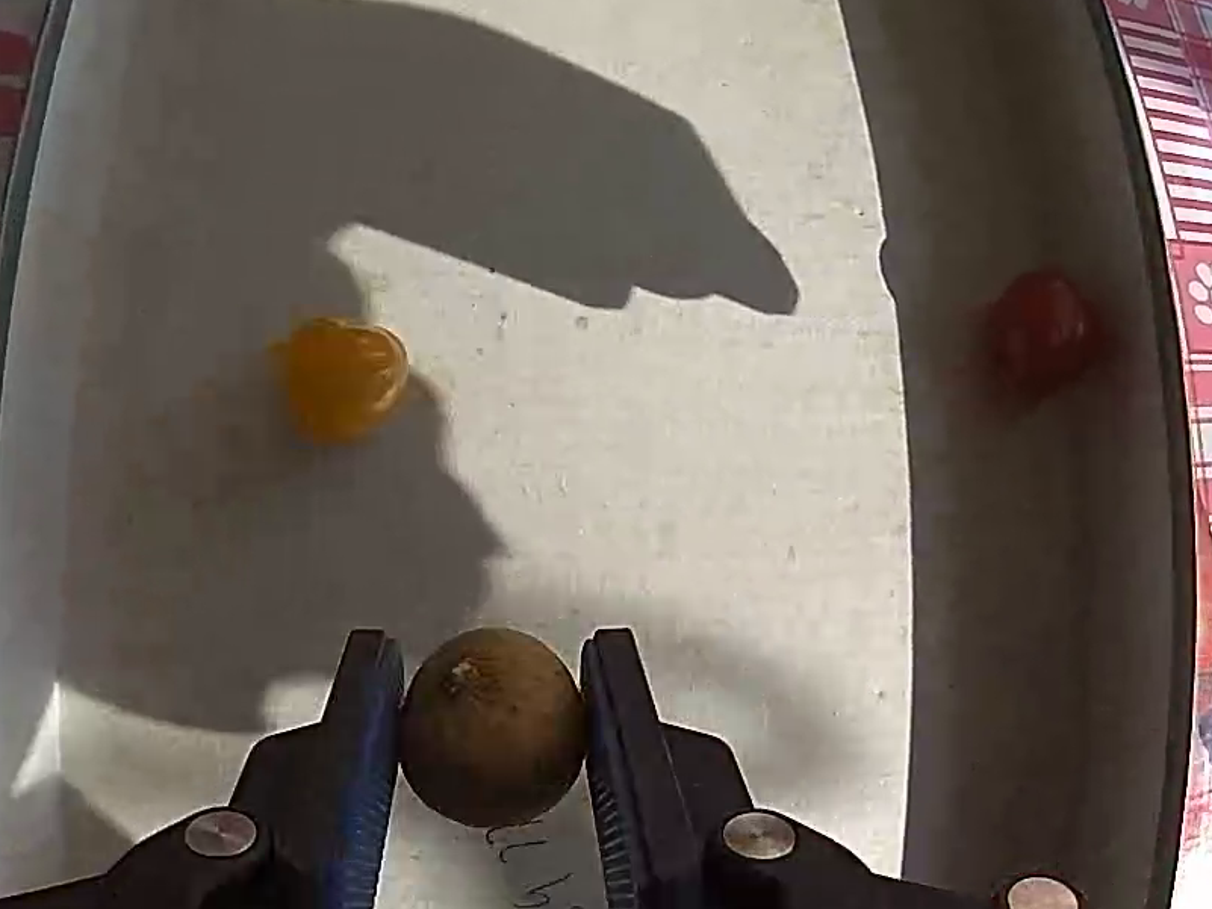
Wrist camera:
**With the red tomato seen at (1041,330) as the destination, does the brown kiwi-like fruit seen at (495,705) travel closer to the camera or farther from the camera?
(A) farther
(B) closer**
(A) farther

**Looking at the frame, which way is the yellow tomato seen at (344,377) from the brown kiwi-like fruit seen at (495,705), up or down?
(A) up
(B) down**
(A) up

**Is the red tomato seen at (1041,330) positioned on the right or on the left of the yellow tomato seen at (344,377), as seen in the image?
(A) right
(B) left**
(A) right

**Is the yellow tomato seen at (344,377) too wide for fingers limited to a 34mm opening?
(A) Yes
(B) No**
(B) No

**in this photo, which way does the brown kiwi-like fruit seen at (495,705) have to slide to end up at the red tomato seen at (1041,330): right or left?
(A) left
(B) right**
(B) right

